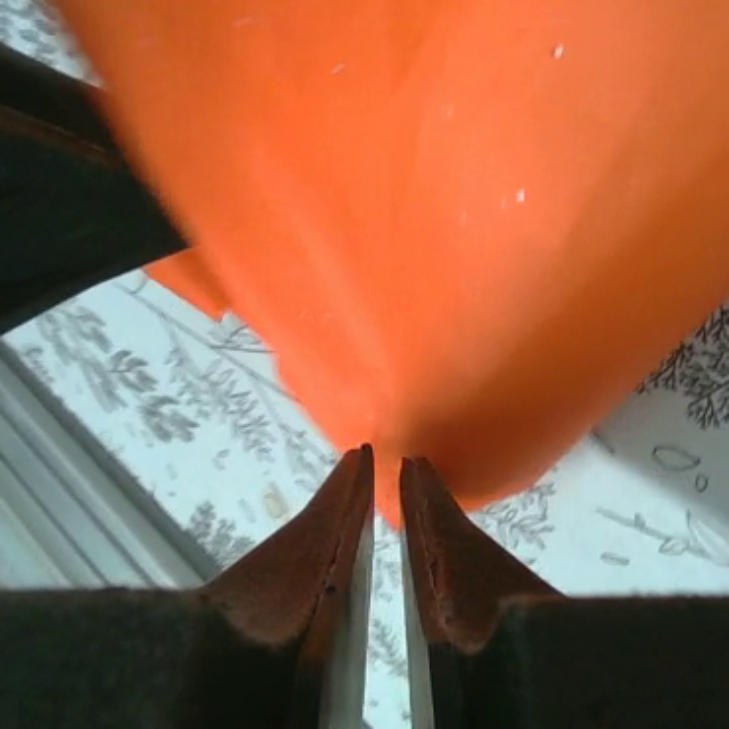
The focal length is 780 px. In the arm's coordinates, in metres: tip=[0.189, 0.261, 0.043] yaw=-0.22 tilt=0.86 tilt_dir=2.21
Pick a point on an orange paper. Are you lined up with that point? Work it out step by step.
Orange paper: at (471, 146)
Spot straight below the gripper: (412, 456)
Error right in the image ≈ 0.004 m
Error up in the image ≈ 0.059 m
Image right, in the arm's axes = (cos(yaw), sin(yaw)) = (cos(-0.22), sin(-0.22)) = (0.976, -0.218)
Image up, in the arm's axes = (-sin(yaw), cos(yaw)) = (0.218, 0.976)
Move = error right · image right + error up · image up = 0.004 · (0.976, -0.218) + 0.059 · (0.218, 0.976) = (0.017, 0.057) m
Goal = tip + move = (0.189, 0.261) + (0.017, 0.057) = (0.206, 0.318) m
Length of the move = √(0.017² + 0.057²) = 0.059 m
Lined up (within 0.02 m)? 0.059 ≥ 0.02, so no
